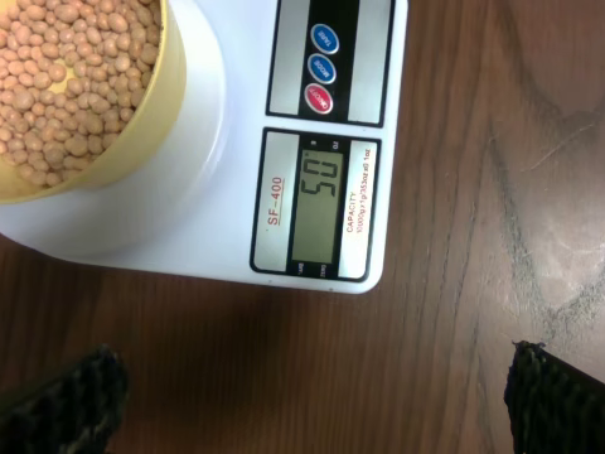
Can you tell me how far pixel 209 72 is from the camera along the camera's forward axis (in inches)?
7.55

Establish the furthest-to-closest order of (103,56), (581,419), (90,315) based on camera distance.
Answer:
(90,315), (103,56), (581,419)

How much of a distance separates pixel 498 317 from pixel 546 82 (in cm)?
11.9

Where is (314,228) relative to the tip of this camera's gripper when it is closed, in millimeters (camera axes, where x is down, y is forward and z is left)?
(-33, 99, -3)

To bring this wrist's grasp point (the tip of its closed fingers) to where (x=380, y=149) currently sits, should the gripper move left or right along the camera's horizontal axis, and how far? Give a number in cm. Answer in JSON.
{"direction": "right", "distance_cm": 3.4}

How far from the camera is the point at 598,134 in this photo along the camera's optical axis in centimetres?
19.3

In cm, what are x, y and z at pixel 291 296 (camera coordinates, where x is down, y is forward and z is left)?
(3.6, 21.0, 0.5)

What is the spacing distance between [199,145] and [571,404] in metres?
0.163

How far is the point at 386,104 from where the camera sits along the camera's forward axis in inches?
7.78

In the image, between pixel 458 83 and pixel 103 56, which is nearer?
pixel 103 56

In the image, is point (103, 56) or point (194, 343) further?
point (194, 343)

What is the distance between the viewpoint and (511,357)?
7.59 inches

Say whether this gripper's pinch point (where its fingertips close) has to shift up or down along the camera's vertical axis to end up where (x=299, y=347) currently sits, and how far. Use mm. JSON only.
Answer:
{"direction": "down", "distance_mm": 27}

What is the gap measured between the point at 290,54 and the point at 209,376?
16.8 centimetres

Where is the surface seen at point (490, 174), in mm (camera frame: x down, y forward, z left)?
(-26, 200, -94)

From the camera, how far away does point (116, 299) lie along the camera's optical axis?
8.82 inches

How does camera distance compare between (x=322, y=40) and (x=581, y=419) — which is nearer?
(x=581, y=419)

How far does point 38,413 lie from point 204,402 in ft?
0.505

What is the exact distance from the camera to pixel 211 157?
0.191 m

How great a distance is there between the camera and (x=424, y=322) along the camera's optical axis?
0.655ft

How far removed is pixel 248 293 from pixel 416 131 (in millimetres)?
119

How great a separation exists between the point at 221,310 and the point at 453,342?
118 millimetres

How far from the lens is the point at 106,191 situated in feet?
0.603

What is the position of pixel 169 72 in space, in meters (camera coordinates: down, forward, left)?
(-0.056, 0.151, 0.048)

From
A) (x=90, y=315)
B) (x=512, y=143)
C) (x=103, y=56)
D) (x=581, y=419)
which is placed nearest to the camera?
(x=581, y=419)

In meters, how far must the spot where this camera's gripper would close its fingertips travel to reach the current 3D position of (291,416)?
0.128

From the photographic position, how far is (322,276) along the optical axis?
0.193 metres
